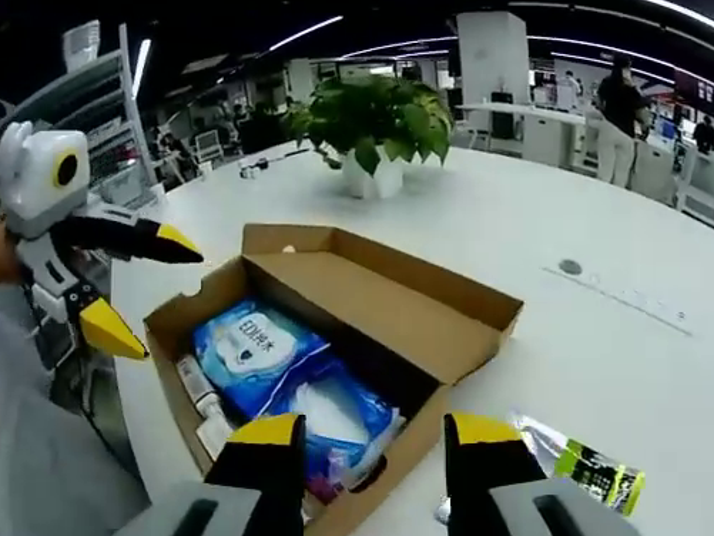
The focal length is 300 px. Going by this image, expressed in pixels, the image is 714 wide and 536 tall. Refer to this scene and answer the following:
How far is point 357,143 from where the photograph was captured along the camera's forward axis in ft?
1.836

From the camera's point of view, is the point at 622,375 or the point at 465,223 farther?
the point at 465,223

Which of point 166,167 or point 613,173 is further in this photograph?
point 166,167

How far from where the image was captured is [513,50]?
3673 millimetres

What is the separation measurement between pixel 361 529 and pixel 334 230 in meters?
0.390

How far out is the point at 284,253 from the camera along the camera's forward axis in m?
0.405

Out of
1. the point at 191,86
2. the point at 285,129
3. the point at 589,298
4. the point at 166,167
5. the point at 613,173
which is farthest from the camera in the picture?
the point at 191,86

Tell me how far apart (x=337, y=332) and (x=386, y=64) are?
673.1cm

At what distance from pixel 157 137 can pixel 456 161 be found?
6.459 m

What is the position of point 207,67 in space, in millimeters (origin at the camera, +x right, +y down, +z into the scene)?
(-3302, -4388, 4871)

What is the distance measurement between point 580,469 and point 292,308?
0.314 m

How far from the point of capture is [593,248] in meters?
0.403

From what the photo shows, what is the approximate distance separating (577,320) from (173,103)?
283.91 inches

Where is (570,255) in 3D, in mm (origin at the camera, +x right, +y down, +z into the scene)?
(345, -25, 399)

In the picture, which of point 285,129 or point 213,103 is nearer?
point 285,129

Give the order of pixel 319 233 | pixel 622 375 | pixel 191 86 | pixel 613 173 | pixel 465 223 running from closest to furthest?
pixel 622 375, pixel 319 233, pixel 465 223, pixel 613 173, pixel 191 86

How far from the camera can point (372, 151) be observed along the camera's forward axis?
0.526 meters

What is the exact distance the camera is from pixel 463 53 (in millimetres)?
4197

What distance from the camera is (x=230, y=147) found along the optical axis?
17.095ft

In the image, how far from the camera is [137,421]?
0.261 metres

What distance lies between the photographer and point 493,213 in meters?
0.550

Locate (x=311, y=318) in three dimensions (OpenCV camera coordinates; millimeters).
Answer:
(-43, 47, 275)

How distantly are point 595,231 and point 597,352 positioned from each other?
32.1 centimetres
